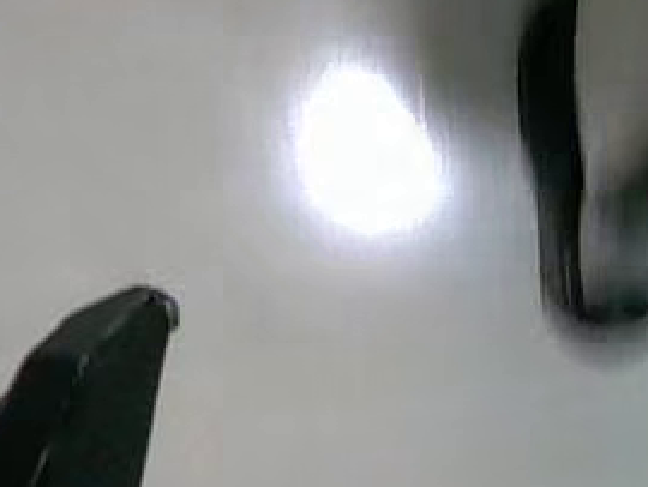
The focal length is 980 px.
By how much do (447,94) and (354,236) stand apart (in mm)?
91

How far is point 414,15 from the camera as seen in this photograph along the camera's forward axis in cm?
47.8

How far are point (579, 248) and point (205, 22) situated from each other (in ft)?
0.717

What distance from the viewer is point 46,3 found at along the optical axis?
47.2 cm

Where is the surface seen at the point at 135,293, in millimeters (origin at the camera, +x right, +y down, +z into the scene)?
(-20, 5, 109)

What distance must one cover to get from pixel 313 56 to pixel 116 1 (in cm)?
9.9

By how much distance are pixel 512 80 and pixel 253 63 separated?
0.432ft

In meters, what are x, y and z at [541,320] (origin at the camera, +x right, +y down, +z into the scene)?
(0.120, 0.042, 0.541)

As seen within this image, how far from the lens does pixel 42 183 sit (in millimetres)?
508

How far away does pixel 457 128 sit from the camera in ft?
1.645

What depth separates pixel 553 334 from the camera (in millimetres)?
544

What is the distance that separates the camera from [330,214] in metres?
0.519

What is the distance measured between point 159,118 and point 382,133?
0.373 ft

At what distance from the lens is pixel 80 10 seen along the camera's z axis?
1.555ft

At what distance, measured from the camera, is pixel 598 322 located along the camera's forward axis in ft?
1.699

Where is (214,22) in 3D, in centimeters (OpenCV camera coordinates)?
(-5.4, -10.9, 47.8)

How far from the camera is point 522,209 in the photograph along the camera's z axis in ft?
1.701
